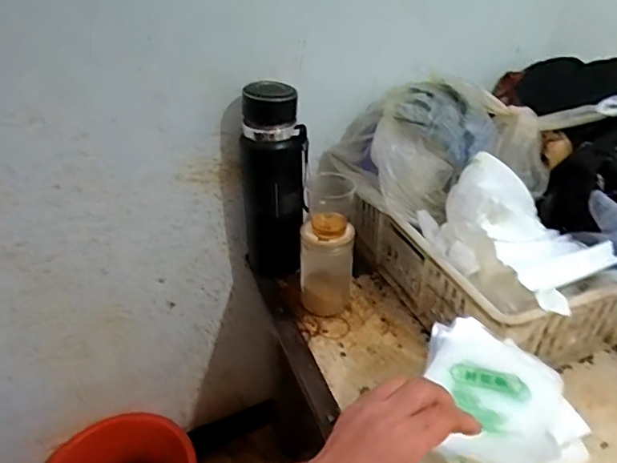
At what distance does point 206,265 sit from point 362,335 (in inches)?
11.03

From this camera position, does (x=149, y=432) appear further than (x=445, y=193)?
Yes

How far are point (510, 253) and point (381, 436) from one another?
29.2cm

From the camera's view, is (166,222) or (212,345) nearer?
(166,222)

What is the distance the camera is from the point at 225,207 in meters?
0.775

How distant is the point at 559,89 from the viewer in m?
0.781

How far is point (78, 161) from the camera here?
2.202 ft

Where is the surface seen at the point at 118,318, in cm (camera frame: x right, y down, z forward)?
(-29.9, 13.7, 79.6)

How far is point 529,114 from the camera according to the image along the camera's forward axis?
65.3 cm

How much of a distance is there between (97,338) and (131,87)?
437mm

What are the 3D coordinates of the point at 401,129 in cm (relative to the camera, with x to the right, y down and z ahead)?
(12.6, -13.8, 68.0)

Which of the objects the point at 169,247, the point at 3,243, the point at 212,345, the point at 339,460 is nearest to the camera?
the point at 339,460

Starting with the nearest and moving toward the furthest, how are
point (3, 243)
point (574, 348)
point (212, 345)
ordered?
point (574, 348)
point (3, 243)
point (212, 345)

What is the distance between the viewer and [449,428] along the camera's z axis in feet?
1.160

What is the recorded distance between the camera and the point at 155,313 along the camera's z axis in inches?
32.23

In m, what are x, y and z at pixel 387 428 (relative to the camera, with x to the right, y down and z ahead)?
(0.056, 0.140, 0.357)

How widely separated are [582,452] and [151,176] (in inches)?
25.19

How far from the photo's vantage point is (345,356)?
64.5cm

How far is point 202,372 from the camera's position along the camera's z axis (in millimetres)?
948

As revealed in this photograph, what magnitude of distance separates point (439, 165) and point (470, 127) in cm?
6.7

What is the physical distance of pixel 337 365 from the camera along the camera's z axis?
0.634m

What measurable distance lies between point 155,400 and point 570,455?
28.37 inches

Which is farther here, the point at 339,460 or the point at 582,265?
the point at 582,265
